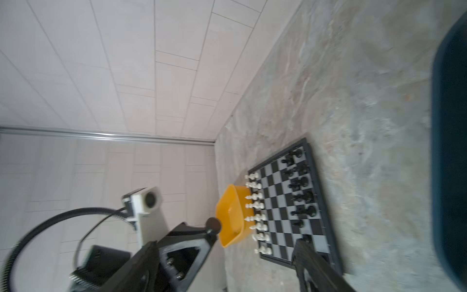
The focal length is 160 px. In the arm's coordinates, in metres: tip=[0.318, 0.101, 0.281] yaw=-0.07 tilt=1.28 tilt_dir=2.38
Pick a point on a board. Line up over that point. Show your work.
Board: at (284, 233)
Where the gripper would land: (436, 220)
Error right in the image ≈ -0.239 m
Error up in the image ≈ -0.062 m
Image right, in the arm's axes = (cos(yaw), sin(yaw)) = (cos(-0.07), sin(-0.07)) = (0.998, -0.070)
Image up, in the arm's axes = (-sin(yaw), cos(yaw)) = (0.070, 0.998)
Move = error right × image right + error up × image up = -0.239 × (0.998, -0.070) + (-0.062) × (0.070, 0.998) = (-0.243, -0.045) m
New position = tip + move = (0.318, 0.101) + (-0.243, -0.045) = (0.075, 0.056) m
Length of the move = √((-0.243)² + (-0.045)²) = 0.247 m
Lined up to begin with (within 0.02 m)? 0.247 ≥ 0.02, so no
